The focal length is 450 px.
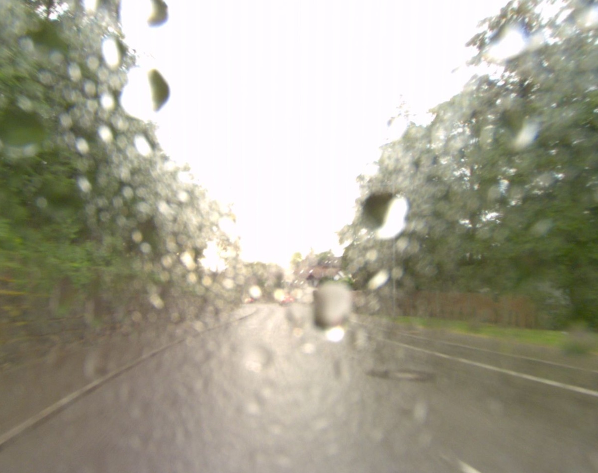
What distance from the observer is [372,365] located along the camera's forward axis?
1231cm

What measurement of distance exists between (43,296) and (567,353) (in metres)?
14.6

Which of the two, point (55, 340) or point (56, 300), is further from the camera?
point (56, 300)

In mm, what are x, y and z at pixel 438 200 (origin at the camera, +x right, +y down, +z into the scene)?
(10017, -2401, 37457)

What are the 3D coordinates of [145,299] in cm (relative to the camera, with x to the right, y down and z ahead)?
(-731, 290, 2006)

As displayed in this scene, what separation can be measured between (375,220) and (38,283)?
95.2 ft

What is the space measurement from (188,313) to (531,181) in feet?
60.8

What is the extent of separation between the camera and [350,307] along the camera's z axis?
160 ft

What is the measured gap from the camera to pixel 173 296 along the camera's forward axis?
24699 millimetres

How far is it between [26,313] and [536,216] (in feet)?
62.0

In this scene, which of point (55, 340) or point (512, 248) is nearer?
point (55, 340)

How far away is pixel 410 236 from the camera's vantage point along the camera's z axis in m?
36.2

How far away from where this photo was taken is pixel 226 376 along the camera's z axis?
975 centimetres

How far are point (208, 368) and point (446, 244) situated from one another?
24.0 metres

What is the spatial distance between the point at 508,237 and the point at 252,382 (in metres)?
13.3

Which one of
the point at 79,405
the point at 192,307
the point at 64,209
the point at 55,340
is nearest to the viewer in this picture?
the point at 79,405

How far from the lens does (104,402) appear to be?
263 inches

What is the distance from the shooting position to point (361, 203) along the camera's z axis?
142 ft

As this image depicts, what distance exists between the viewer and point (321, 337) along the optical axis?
20687 millimetres

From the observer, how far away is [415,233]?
108 ft

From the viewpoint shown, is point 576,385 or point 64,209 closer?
point 576,385

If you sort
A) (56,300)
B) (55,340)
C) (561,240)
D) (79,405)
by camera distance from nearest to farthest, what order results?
(79,405)
(55,340)
(56,300)
(561,240)

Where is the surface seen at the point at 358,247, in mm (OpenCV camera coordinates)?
(4617, 1089, 40240)
